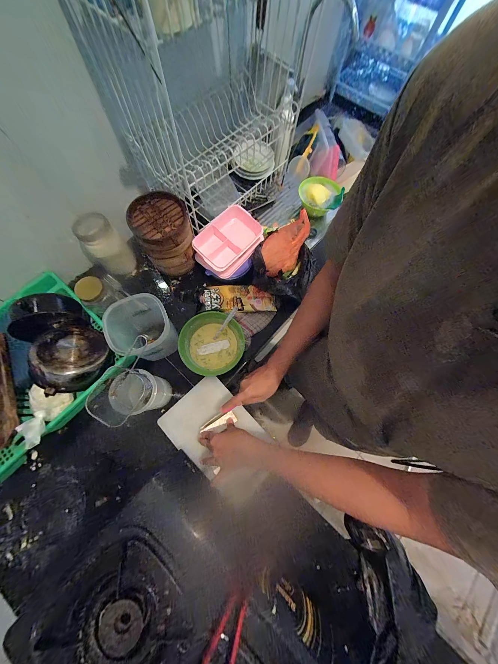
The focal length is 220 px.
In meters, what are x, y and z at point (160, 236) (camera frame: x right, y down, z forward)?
(-0.221, -0.240, 0.541)

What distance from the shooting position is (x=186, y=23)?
316 mm

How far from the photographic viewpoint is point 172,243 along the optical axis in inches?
22.17

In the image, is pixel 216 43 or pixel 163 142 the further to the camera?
pixel 163 142

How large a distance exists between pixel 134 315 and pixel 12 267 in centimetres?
44.6

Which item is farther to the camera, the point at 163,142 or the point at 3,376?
the point at 163,142

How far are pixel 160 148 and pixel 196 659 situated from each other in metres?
1.108

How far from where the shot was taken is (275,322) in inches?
24.05

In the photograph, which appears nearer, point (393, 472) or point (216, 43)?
point (393, 472)

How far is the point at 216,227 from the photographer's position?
2.100 ft

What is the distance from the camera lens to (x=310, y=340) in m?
0.519

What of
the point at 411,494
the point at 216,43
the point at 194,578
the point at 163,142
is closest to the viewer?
the point at 411,494

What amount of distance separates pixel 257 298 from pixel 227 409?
12.75 inches

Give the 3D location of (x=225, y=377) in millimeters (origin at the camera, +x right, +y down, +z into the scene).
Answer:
(-61, 120, 568)

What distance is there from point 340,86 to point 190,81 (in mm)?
826

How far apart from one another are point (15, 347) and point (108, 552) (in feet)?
1.612

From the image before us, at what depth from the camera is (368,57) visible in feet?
2.875

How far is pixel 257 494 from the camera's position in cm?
50.5

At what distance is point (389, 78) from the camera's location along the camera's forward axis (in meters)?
0.833

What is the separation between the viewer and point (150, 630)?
1.225 feet

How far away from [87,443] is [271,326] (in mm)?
585

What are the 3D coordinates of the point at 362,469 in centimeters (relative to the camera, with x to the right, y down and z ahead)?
(17.6, 21.3, 33.5)

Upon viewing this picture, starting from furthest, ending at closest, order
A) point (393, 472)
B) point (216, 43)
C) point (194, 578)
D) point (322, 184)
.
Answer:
point (322, 184) > point (216, 43) > point (194, 578) > point (393, 472)
